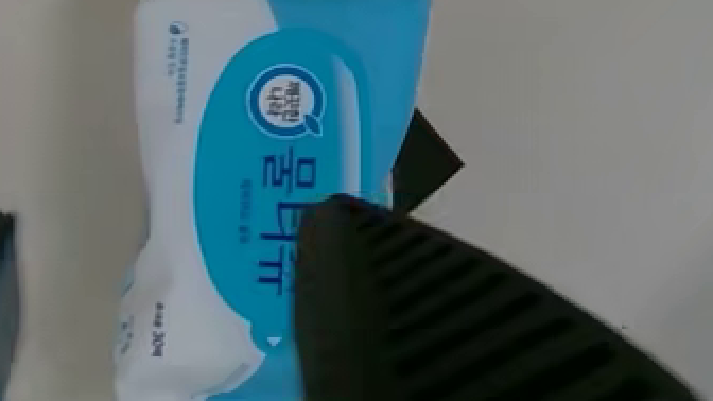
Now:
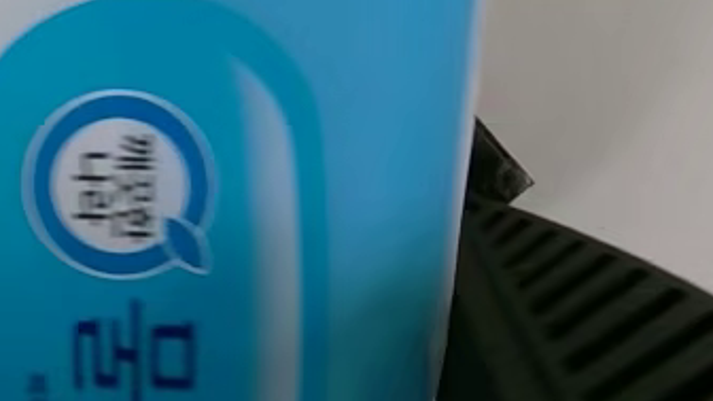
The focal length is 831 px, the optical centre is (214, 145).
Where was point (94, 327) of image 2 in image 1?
[273, 159]
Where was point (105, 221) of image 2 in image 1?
[279, 114]
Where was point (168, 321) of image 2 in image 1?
[304, 157]
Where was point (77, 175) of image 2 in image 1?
[269, 96]
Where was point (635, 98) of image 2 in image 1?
[503, 122]
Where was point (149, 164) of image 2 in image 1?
[298, 92]
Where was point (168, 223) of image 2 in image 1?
[305, 116]
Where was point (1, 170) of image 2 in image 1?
[241, 92]
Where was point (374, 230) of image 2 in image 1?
[386, 126]
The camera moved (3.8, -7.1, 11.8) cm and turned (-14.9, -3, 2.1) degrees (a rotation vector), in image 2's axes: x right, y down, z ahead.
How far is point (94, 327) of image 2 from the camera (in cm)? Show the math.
Same point in image 1: (273, 159)
Lens distortion: small
Corrected for the turn = (273, 159) rotated by (14.9, 3, -2.1) degrees = (316, -65)
Disparity in y = -65 − 327 = -392 px
Pixels from centre = -65 − 145 = -210 px
Depth = (focal length × move down − pixels from centre × move ahead) ÷ disparity = (831 × (-7.1) − (-210) × 11.8) ÷ (-392) = (-5900.1 − (-2478)) ÷ (-392) = -3422.1 ÷ (-392) = 8.7 cm
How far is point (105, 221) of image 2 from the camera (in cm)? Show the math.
Same point in image 1: (279, 114)
Lens distortion: small
Corrected for the turn = (279, 114) rotated by (14.9, 3, -2.1) degrees = (322, -114)
Disparity in y = -114 − 221 = -335 px
Pixels from centre = -114 − 145 = -259 px
Depth = (focal length × move down − pixels from centre × move ahead) ÷ disparity = (831 × (-7.1) − (-259) × 11.8) ÷ (-335) = (-5900.1 − (-3056.2)) ÷ (-335) = -2843.9 ÷ (-335) = 8.5 cm
